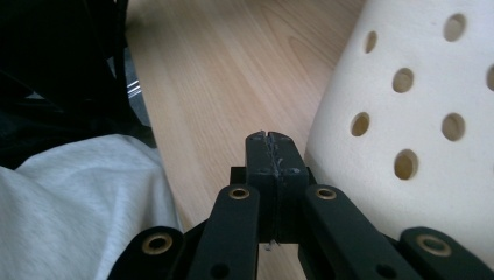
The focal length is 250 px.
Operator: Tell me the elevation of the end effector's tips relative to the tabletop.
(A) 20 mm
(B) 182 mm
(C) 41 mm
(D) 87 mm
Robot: C
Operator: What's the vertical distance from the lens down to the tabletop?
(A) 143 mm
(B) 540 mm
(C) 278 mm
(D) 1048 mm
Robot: A
